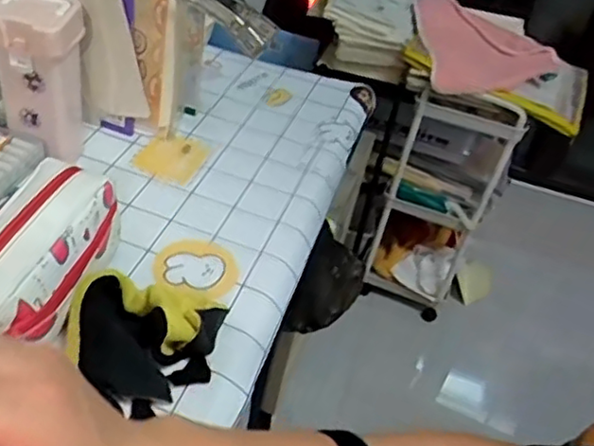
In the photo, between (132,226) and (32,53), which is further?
(132,226)

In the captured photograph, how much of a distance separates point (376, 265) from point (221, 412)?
3.877 ft

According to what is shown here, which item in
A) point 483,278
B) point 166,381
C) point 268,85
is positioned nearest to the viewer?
point 166,381

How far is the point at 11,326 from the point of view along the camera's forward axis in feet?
1.450

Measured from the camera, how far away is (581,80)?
1.466 m

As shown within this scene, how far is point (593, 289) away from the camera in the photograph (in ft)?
5.905

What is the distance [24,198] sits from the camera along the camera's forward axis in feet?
1.644

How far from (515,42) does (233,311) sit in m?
1.136

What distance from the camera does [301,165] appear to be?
2.507ft

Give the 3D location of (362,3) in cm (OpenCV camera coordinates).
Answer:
(13.6, -46.2, 139.1)

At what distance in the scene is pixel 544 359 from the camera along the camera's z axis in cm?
183.8

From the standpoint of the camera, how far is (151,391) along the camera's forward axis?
488 mm

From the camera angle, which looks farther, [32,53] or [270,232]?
[270,232]

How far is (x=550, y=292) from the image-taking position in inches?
71.23

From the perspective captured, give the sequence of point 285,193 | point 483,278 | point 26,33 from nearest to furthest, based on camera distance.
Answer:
point 26,33
point 285,193
point 483,278

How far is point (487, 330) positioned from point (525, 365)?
16.3 centimetres

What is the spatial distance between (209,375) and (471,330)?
1.428 metres

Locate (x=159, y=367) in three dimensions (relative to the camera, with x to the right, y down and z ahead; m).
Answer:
(-0.109, 0.115, 0.509)

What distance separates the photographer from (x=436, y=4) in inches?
55.90

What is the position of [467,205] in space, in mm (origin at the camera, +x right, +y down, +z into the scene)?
(388, -42, 1566)

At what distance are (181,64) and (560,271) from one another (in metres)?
1.406

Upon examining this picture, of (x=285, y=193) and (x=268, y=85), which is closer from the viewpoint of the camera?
(x=285, y=193)

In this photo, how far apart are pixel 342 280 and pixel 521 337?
3.657 feet
